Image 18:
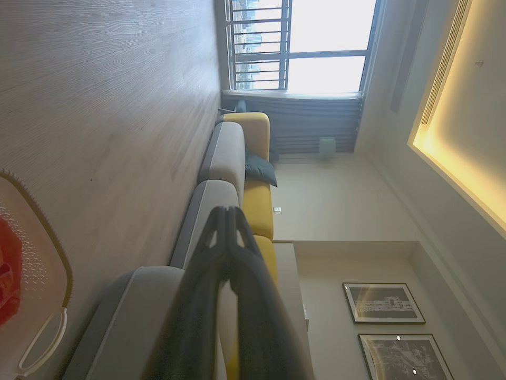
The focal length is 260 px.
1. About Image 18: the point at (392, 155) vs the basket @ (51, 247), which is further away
the point at (392, 155)
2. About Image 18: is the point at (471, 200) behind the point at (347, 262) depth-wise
no
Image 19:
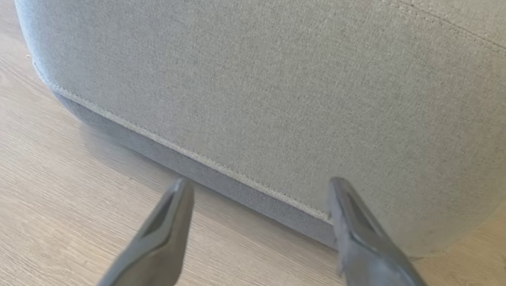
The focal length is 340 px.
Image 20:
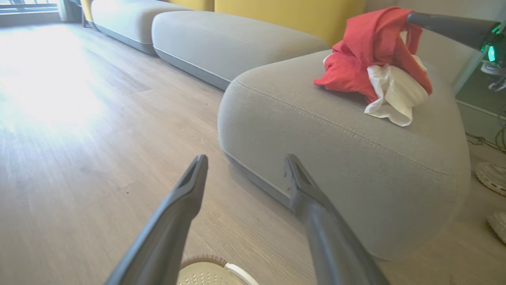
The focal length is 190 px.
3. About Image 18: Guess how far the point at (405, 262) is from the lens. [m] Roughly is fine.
roughly 2.9 m
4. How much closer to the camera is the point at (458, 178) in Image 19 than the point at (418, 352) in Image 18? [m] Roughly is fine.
1.9 m
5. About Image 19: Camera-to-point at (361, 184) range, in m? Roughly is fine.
roughly 0.3 m
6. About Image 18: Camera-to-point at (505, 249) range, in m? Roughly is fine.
roughly 2.2 m
